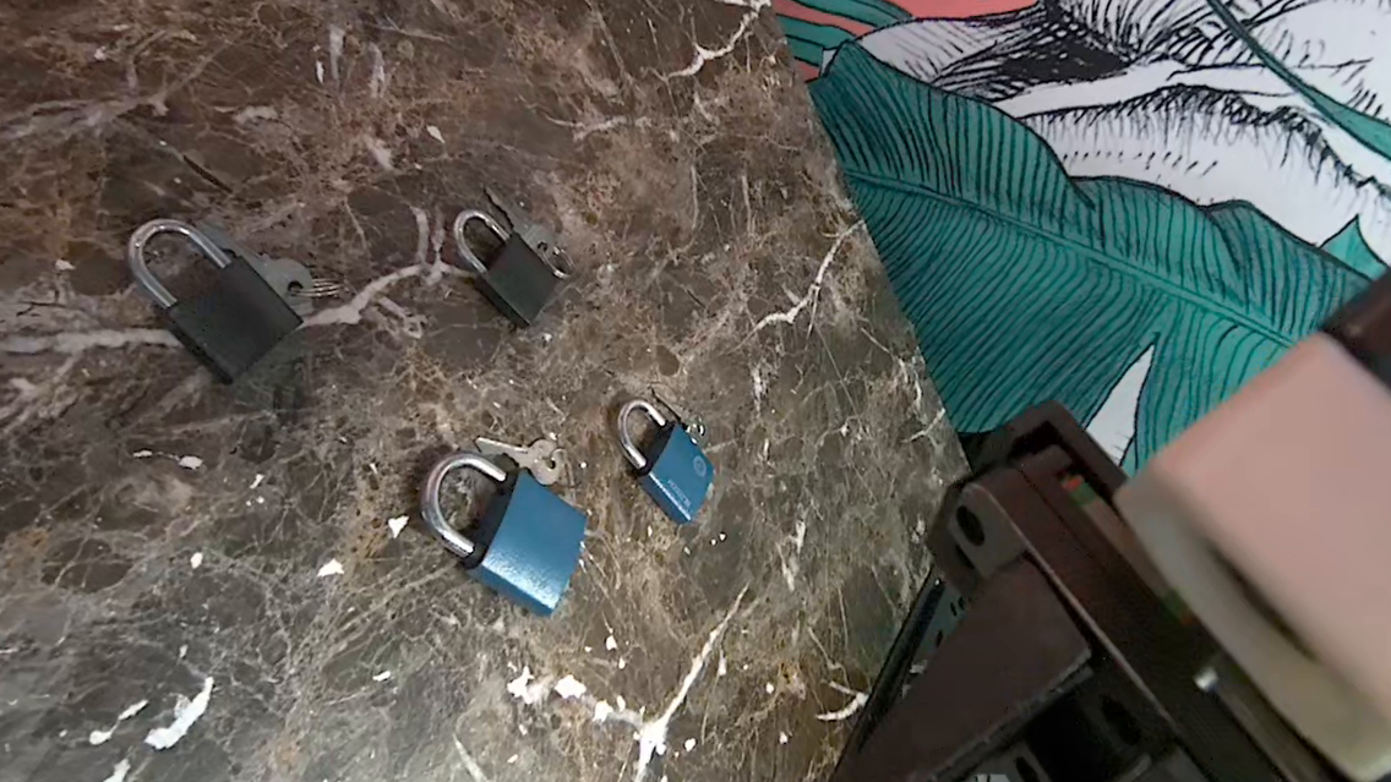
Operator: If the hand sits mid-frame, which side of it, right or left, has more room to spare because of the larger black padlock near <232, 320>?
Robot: right
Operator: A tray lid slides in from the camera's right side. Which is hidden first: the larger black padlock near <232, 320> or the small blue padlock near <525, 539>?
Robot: the small blue padlock
